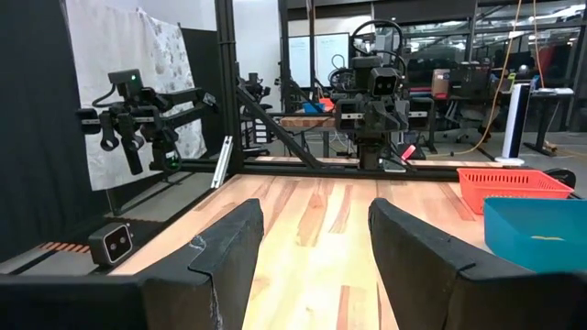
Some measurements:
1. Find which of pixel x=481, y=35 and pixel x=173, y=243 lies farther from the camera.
Pixel x=481, y=35
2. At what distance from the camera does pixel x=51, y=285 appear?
34 millimetres
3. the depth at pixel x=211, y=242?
71 millimetres
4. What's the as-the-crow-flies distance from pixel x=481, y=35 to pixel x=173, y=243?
4580 millimetres
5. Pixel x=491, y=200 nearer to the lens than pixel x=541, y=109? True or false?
True
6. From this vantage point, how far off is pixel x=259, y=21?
3383 millimetres
